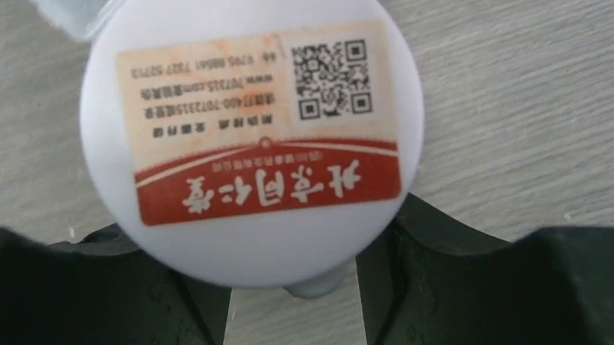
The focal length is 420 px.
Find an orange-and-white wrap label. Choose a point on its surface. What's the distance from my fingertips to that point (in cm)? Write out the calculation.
Where the fingertips would meet: pixel (293, 164), depth ≈ 14.9 cm
Orange-and-white wrap label: pixel (259, 110), depth ≈ 6.5 cm
Ahead = object depth - fingertip depth = 6.5 - 14.9 = -8.4 cm
Right of the fingertips ≈ -0.4 cm
Down from the fingertips ≈ -1.8 cm
Distance = √(ahead² + right² + down²) = √((-8.4)² + (-0.4)² + (-1.8)²) = 8.6 cm
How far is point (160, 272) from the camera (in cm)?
6.6
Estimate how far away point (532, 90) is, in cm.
15.0
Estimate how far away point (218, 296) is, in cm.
10.2
